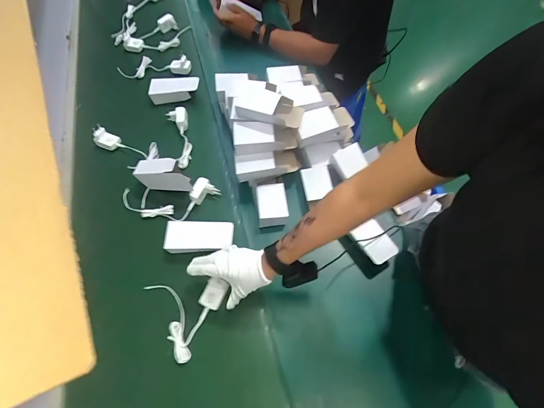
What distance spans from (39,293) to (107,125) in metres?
0.750

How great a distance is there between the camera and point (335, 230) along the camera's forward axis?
455mm

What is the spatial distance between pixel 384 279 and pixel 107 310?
1.878 feet

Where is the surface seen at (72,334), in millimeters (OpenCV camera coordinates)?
(-126, 82, 189)

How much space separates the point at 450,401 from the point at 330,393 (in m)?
0.205

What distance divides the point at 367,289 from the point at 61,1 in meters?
1.609

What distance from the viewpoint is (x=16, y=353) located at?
18.0 centimetres

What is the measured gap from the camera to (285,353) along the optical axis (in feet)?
1.937

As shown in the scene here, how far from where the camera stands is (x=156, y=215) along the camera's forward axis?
718mm

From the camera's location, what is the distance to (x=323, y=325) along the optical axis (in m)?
0.628

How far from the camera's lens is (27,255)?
0.688ft

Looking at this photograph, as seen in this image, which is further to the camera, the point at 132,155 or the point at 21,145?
the point at 132,155

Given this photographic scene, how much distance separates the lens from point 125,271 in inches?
25.76

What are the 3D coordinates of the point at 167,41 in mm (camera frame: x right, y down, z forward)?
(-362, -562, 1032)

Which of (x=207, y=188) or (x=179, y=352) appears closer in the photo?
(x=179, y=352)

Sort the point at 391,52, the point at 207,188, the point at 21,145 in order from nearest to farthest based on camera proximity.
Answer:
the point at 21,145 → the point at 207,188 → the point at 391,52

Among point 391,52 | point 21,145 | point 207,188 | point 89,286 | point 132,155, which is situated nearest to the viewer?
point 21,145

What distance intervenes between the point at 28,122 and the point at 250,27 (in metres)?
0.873

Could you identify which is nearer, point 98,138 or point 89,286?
point 89,286

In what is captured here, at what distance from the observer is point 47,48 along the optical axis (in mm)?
1264

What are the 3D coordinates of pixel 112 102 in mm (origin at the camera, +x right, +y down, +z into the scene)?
(-452, -288, 847)

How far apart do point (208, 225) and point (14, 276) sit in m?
0.459

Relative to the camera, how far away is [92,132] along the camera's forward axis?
0.817 m
